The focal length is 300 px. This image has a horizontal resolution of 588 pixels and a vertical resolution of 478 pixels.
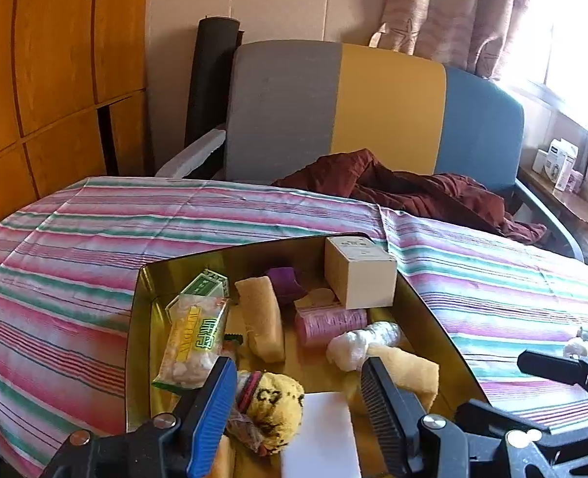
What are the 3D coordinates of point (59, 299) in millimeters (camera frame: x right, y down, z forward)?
(-323, 68, 313)

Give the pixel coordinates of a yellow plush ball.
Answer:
[275, 405]

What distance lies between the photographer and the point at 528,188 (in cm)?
105.5

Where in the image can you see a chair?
[383,104]

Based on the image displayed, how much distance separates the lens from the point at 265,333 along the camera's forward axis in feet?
0.77

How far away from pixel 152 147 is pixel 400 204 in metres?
1.26

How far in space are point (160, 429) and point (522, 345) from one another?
16.54 inches

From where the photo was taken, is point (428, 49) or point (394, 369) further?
point (428, 49)

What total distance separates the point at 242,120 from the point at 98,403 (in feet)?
3.23

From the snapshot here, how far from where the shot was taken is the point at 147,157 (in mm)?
1318

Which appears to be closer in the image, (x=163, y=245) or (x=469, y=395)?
(x=469, y=395)

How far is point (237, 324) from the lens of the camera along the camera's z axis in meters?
0.30

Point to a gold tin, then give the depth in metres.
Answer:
(140, 333), 0.248 metres

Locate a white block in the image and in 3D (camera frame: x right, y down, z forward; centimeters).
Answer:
(322, 449), at (2.0, 14.9, 17.6)

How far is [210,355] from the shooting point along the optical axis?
22.4 cm

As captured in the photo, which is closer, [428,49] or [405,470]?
[405,470]

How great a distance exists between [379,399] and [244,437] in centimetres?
12.3

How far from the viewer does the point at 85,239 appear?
1.413 ft

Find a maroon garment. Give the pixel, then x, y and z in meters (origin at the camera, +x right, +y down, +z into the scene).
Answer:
(407,187), at (0.261, -0.126, 0.659)

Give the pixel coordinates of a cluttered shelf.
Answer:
[558, 167]

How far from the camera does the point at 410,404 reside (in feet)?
0.26

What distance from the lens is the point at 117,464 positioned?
5.4 cm

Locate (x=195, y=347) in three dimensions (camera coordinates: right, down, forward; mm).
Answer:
(-82, 87, 226)
